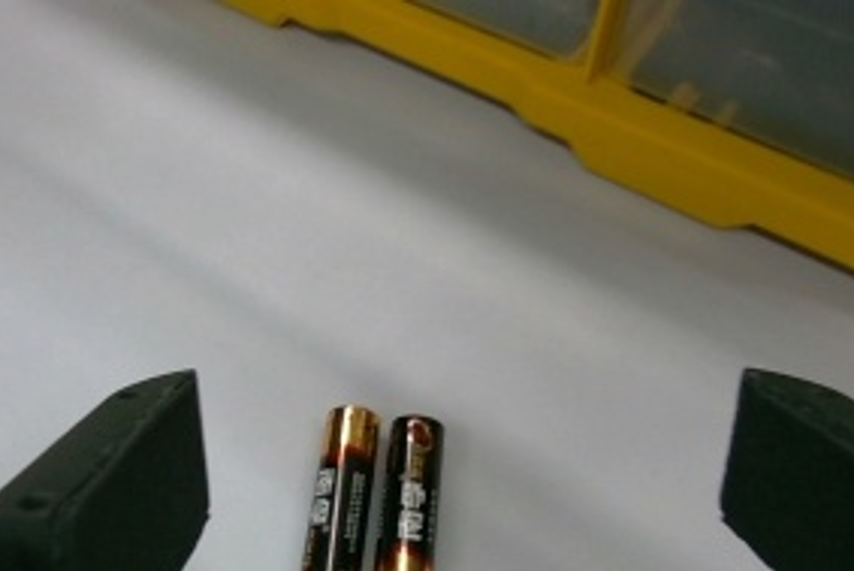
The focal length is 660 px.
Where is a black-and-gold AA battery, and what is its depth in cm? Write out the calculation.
Pixel: (417, 436)
Endpoints: (382, 517), (436, 524)
Span in the image = sqrt((436 - 382)^2 + (524 - 517)^2) = 54 px
True span ≈ 1.3 cm
Distance from the camera = focal length * true span / span in the image = 660 * 1.3 / 54 = 15.9 cm
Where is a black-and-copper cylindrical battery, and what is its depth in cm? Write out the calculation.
Pixel: (351, 445)
Endpoints: (311, 506), (365, 513)
Span in the image = sqrt((365 - 311)^2 + (513 - 506)^2) = 54 px
True span ≈ 1.3 cm
Distance from the camera = focal length * true span / span in the image = 660 * 1.3 / 54 = 15.9 cm
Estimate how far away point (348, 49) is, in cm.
25.6
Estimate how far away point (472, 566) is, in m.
0.16
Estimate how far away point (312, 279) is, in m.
0.20
